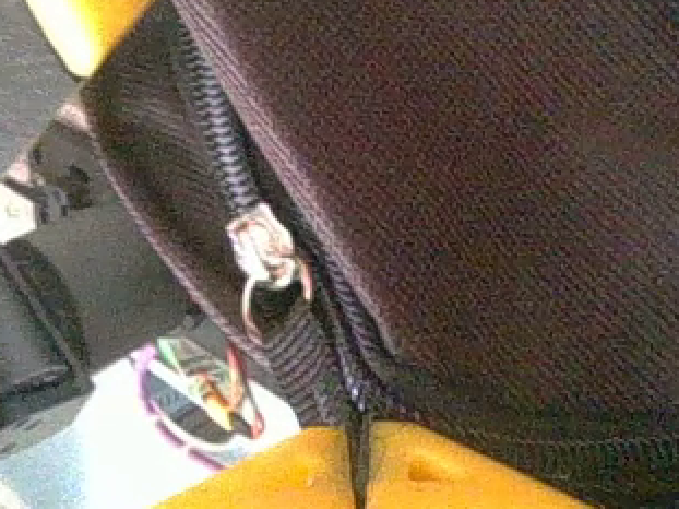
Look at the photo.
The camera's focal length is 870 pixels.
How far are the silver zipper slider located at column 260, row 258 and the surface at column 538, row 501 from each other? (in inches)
2.2 inches
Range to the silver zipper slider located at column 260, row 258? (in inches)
4.7 inches
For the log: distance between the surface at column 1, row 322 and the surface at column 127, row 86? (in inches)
7.2 inches
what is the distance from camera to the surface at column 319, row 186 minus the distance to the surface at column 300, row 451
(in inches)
0.9 inches
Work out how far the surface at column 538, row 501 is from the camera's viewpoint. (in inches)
3.0 inches
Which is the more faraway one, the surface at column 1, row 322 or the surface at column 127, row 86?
The surface at column 1, row 322
